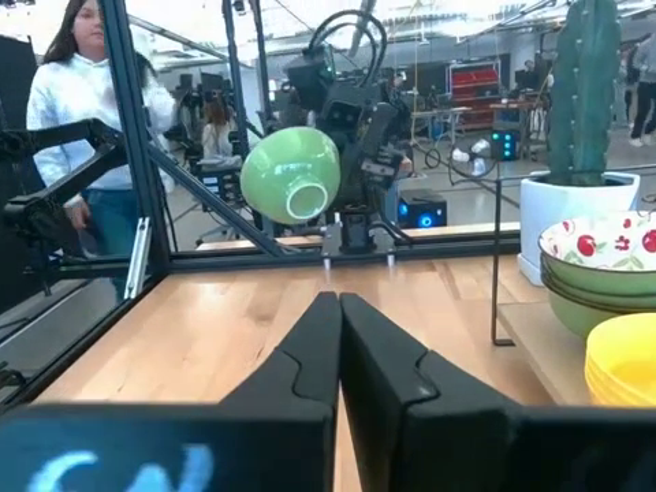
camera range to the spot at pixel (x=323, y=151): 54 cm.
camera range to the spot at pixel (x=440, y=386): 6 cm.
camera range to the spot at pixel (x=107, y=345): 61 cm.
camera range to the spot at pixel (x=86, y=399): 47 cm.
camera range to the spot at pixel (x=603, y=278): 34 cm.
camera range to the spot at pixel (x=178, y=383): 49 cm.
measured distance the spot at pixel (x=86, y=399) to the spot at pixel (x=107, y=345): 14 cm.
